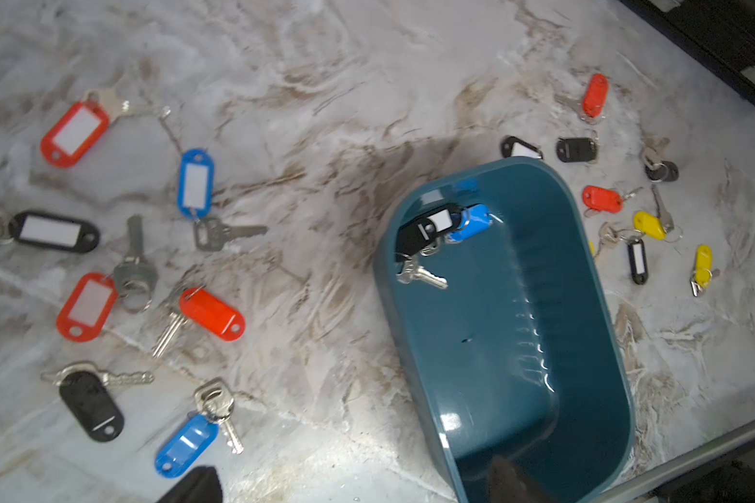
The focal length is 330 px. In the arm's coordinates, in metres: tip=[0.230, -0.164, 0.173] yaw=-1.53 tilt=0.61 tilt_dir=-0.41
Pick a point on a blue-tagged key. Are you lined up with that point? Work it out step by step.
Blue-tagged key: pixel (191, 440)
Spot straight below the gripper: (295, 381)
Gap right in the image ~ -0.072 m
Gap up in the image ~ -0.034 m
Image right, in the arm's axes = (cos(yaw), sin(yaw)) = (cos(-1.53), sin(-1.53)) = (0.041, -0.999)
Image up, in the arm's axes = (-sin(yaw), cos(yaw)) = (0.999, 0.041)
Move = gap right * image right + gap up * image up = -0.072 * (0.041, -0.999) + (-0.034) * (0.999, 0.041) = (-0.037, 0.071) m
Goal = tip + move = (0.230, -0.164) + (-0.037, 0.071) = (0.193, -0.093) m
Length of the move = sqrt((-0.037)**2 + 0.071**2) = 0.080 m
Lined up (within 0.02 m)? 0.080 >= 0.02, so no
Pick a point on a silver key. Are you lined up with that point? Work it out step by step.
Silver key: pixel (214, 398)
Spot straight below the gripper: (295, 381)
Gap right in the image ~ -0.058 m
Gap up in the image ~ -0.008 m
Image right, in the arm's axes = (cos(yaw), sin(yaw)) = (cos(-1.53), sin(-1.53)) = (0.041, -0.999)
Image up, in the arm's axes = (-sin(yaw), cos(yaw)) = (0.999, 0.041)
Move = gap right * image right + gap up * image up = -0.058 * (0.041, -0.999) + (-0.008) * (0.999, 0.041) = (-0.010, 0.058) m
Goal = tip + move = (0.230, -0.164) + (-0.010, 0.058) = (0.220, -0.106) m
Length of the move = sqrt((-0.010)**2 + 0.058**2) = 0.059 m
Lined up (within 0.02 m)? 0.059 >= 0.02, so no
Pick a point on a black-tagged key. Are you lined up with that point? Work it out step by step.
Black-tagged key: pixel (40, 229)
Spot straight below the gripper: (295, 381)
Gap right in the image ~ -0.165 m
Gap up in the image ~ 0.102 m
Image right, in the arm's axes = (cos(yaw), sin(yaw)) = (cos(-1.53), sin(-1.53)) = (0.041, -0.999)
Image up, in the arm's axes = (-sin(yaw), cos(yaw)) = (0.999, 0.041)
Move = gap right * image right + gap up * image up = -0.165 * (0.041, -0.999) + 0.102 * (0.999, 0.041) = (0.095, 0.169) m
Goal = tip + move = (0.230, -0.164) + (0.095, 0.169) = (0.325, 0.005) m
Length of the move = sqrt(0.095**2 + 0.169**2) = 0.194 m
Lined up (within 0.02 m)? 0.194 >= 0.02, so no
